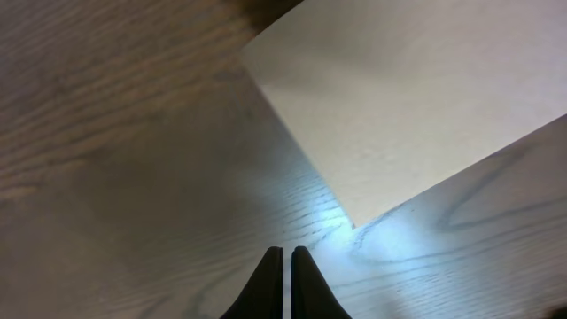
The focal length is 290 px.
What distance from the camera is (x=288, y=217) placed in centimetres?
30.4

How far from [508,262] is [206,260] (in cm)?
32.4

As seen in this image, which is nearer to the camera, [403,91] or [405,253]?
[403,91]

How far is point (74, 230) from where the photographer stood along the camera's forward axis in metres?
0.330

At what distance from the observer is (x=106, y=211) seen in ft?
1.048

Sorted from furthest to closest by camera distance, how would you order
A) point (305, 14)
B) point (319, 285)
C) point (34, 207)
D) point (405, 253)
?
1. point (34, 207)
2. point (405, 253)
3. point (305, 14)
4. point (319, 285)

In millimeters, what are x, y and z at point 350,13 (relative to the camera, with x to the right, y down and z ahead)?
(35, -80, 156)

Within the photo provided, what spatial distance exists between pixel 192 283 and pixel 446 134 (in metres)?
0.309

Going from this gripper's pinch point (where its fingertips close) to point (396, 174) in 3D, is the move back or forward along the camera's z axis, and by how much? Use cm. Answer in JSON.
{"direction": "forward", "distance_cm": 8.1}

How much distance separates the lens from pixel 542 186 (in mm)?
275

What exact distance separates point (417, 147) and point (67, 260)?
0.401 m

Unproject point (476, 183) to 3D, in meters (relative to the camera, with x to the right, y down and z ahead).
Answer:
(0.186, 0.024, 0.279)

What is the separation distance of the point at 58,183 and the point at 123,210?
78 mm

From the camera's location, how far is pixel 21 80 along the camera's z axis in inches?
11.28

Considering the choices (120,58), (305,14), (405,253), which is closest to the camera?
(305,14)

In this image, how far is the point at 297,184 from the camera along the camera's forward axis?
0.293m

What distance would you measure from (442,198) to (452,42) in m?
0.178

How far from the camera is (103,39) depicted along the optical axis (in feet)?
0.885

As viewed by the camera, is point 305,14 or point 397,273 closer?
point 305,14

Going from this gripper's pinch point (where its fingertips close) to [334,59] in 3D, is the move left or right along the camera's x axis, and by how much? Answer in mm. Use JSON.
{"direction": "right", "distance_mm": 29}

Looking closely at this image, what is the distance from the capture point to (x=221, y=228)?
314 mm

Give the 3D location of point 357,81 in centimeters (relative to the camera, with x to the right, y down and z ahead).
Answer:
(4.1, -4.5, 16.5)

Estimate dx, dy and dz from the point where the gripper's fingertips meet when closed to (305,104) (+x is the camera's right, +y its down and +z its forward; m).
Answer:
(0.013, -0.067, 0.076)

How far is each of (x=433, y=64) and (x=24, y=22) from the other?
35.7 centimetres

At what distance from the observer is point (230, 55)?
10.43 inches

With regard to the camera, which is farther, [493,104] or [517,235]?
[517,235]

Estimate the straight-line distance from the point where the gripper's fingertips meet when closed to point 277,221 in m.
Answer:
0.214
